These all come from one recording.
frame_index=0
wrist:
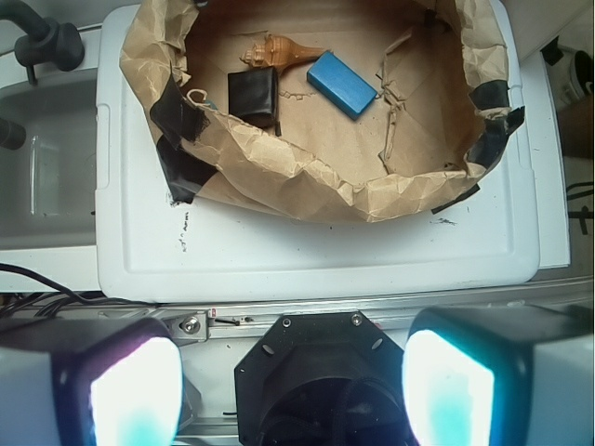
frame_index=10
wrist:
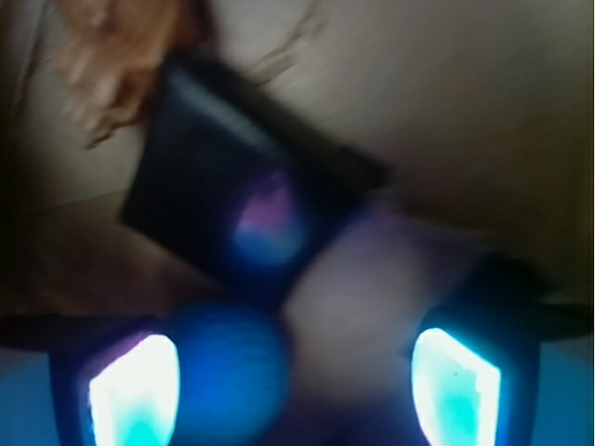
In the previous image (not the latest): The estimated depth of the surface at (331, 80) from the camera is 11 in.
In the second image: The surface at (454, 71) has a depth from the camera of 3 in.
